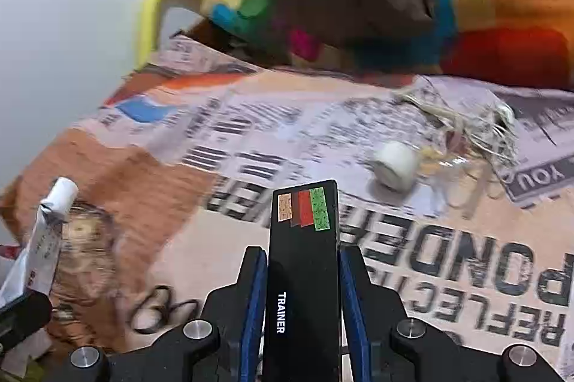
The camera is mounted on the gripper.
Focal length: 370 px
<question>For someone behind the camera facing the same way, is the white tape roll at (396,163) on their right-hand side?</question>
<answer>yes</answer>
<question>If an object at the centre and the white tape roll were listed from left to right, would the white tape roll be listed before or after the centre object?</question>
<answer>after</answer>
